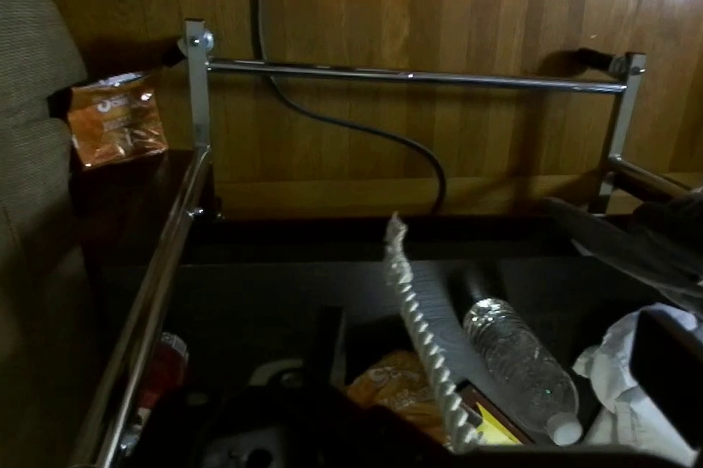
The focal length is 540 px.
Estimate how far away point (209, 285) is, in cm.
54.1
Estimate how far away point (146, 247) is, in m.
0.56
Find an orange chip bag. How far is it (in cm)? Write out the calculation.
Location: (114, 119)
Endpoints: (71, 130), (157, 109)
Apparent size = sqrt((157 - 71)^2 + (130 - 109)^2) = 89 px
Real size: about 12.8 cm
Distance = focal length * real size / apparent size = 540 * 12.8 / 89 = 77.7 cm
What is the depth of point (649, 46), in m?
0.97
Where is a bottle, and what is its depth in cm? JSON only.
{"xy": [523, 367], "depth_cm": 51.2}
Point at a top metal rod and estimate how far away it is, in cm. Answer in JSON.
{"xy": [221, 64], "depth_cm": 78.1}
